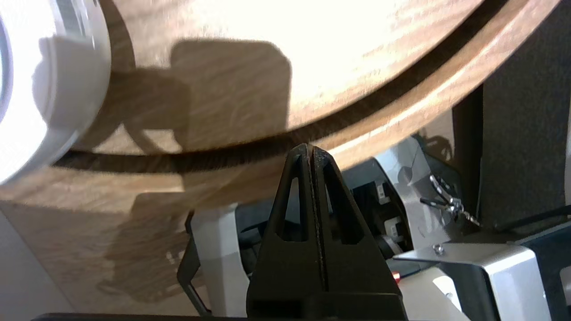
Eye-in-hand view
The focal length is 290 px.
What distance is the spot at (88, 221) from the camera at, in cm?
77.0 cm.
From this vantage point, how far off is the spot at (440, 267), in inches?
12.5 in.
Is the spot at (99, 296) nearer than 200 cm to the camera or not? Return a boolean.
True
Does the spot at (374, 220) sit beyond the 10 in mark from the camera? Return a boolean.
True
